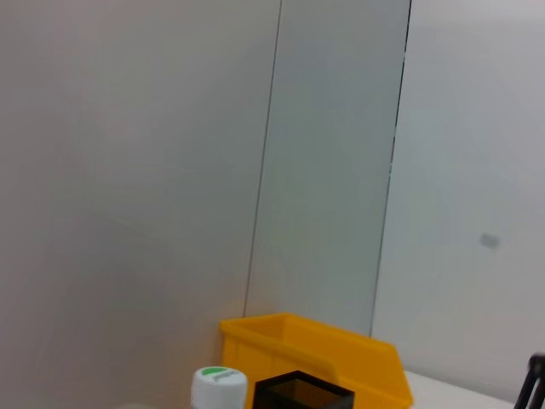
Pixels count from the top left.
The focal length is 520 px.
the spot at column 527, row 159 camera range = 911 millimeters
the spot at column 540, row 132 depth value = 902 millimeters
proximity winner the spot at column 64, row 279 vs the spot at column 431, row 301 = The spot at column 64, row 279
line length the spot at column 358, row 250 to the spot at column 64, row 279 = 593 millimeters
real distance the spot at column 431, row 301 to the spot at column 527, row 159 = 307 millimeters
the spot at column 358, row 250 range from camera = 972 millimeters
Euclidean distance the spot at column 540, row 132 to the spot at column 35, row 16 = 808 millimeters
